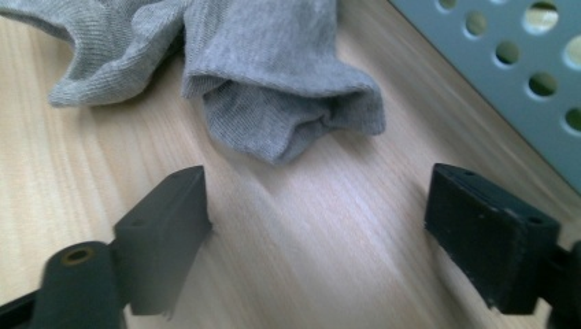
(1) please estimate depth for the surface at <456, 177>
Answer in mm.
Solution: 77 mm
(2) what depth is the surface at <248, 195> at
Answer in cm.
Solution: 10.9 cm
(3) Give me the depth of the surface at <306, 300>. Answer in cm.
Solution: 9.5 cm
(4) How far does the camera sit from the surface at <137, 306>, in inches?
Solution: 2.5 in
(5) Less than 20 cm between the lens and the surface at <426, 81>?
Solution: yes
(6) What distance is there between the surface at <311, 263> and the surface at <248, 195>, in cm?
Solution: 3.3 cm
